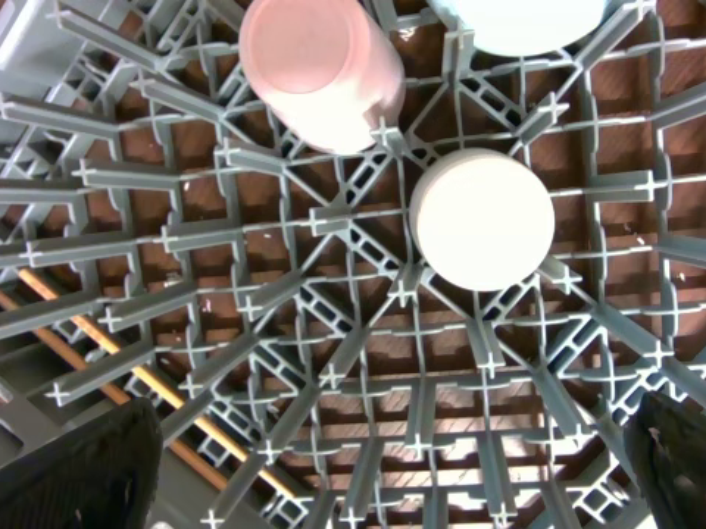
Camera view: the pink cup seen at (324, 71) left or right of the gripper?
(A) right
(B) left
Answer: (B)
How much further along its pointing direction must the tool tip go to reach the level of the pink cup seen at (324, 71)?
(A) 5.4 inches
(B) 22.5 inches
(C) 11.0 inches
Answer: (A)
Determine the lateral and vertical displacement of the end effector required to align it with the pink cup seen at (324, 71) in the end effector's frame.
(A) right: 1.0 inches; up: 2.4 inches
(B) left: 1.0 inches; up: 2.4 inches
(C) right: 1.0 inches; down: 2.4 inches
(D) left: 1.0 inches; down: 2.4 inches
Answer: (B)
